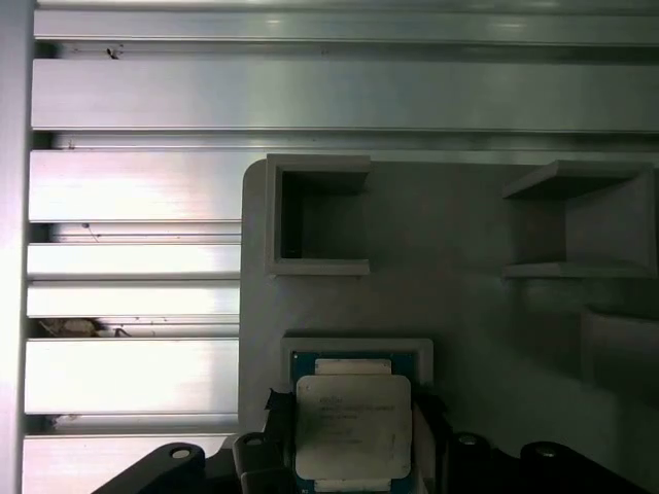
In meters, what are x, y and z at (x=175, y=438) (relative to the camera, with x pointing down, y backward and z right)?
(0.077, -0.167, -0.063)

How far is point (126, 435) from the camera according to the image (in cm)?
16.8

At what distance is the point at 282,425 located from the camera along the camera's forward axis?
12.7 centimetres

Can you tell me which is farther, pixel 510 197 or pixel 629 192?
pixel 510 197

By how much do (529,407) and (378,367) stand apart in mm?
68

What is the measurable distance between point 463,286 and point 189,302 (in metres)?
0.114

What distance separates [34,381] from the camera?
0.168m

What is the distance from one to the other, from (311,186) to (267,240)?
0.034 metres

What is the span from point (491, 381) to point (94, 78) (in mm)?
211

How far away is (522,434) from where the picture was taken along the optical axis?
16.6 centimetres

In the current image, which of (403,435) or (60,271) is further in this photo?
(60,271)

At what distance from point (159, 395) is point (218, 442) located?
32 mm

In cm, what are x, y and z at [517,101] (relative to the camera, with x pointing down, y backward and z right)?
(-6.7, -17.8, 8.3)

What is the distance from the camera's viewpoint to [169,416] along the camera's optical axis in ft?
0.556

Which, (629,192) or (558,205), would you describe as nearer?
(629,192)

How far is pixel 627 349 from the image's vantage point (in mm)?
146

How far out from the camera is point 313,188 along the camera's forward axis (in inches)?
6.16

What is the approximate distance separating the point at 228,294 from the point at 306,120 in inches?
3.20

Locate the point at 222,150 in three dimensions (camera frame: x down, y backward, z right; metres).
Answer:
(-0.044, -0.174, -0.045)

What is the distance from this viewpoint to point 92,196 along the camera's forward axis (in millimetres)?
172

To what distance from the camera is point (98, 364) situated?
16.9 cm
